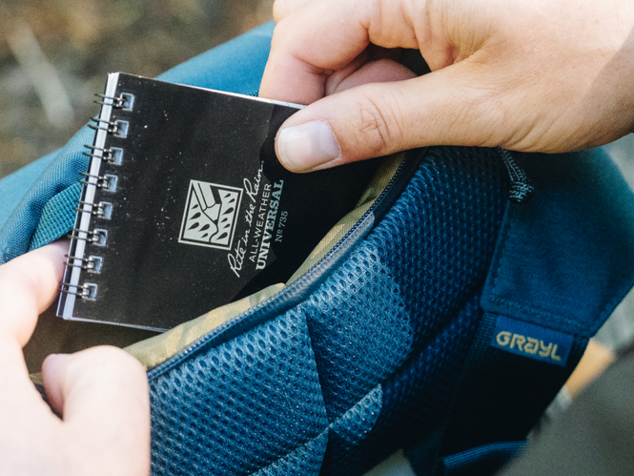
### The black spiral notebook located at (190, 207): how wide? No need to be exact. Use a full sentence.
A grasp on the black spiral notebook located at (190, 207) requires a jaw opening of about 73 millimeters.

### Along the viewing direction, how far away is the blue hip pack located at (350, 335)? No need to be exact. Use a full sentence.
Seen from the camera, the blue hip pack located at (350, 335) lies at a depth of 298 millimeters.

